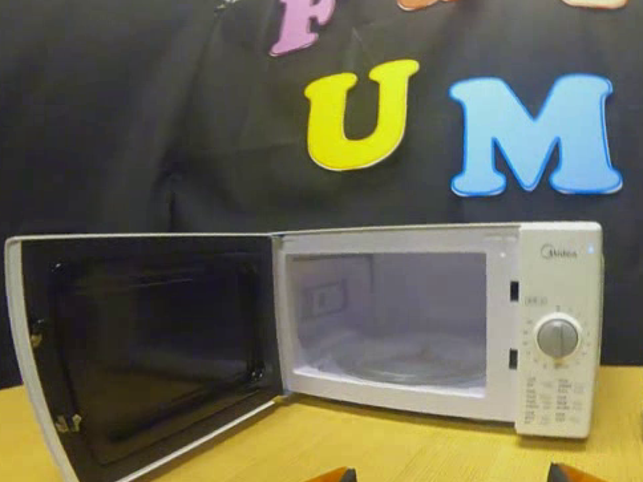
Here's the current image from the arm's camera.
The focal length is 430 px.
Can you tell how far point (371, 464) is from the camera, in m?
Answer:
approx. 0.342 meters
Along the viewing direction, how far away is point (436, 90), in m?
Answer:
approx. 0.906 meters
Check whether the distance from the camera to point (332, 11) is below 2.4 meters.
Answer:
yep
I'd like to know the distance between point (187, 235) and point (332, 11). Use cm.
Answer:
approx. 106.4 centimeters
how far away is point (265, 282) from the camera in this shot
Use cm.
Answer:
approx. 52.9 centimeters
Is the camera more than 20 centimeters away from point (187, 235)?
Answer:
yep
